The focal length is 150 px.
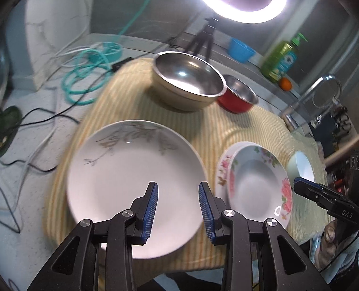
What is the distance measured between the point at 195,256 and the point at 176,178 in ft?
0.40

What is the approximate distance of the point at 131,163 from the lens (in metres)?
0.20

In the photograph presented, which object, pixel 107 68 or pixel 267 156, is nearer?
pixel 267 156

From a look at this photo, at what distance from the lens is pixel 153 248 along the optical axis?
133 mm

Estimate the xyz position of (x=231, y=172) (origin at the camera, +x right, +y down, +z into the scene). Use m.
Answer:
(0.077, 0.040, 0.201)

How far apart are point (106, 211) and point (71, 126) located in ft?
0.59

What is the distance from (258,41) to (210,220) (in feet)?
2.36

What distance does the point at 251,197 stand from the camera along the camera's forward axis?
8.77 inches

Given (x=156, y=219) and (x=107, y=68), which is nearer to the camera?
(x=156, y=219)

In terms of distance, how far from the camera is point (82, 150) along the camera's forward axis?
15.6 cm

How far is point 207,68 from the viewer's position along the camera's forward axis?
0.28 metres

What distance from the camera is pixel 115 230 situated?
62mm

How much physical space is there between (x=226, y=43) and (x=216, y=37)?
5.0 cm

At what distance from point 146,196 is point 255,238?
7.8 cm

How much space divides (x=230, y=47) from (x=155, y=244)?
2.009ft

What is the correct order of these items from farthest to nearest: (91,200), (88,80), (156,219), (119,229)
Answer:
(88,80) → (156,219) → (91,200) → (119,229)

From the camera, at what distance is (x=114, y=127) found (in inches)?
7.34

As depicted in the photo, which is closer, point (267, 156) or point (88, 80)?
point (267, 156)

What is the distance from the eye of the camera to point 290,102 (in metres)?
0.54

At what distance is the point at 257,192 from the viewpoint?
23.2cm

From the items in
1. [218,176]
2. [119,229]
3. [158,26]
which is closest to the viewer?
[119,229]

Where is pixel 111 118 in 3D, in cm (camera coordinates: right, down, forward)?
(-11.5, -4.7, 22.4)

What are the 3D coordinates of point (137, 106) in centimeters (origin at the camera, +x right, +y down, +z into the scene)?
(-7.7, -7.1, 24.9)
